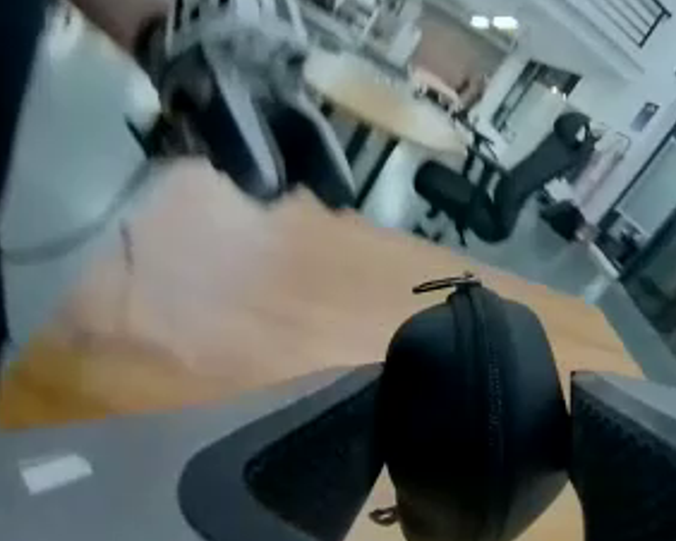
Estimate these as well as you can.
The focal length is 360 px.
What's the z-distance of the case at (471, 420) from the camera?
=> 0.09m
In this photo, does the spot at pixel (624, 190) lie less than 2m from the point the shot was taken from? Answer yes or no.
=> no
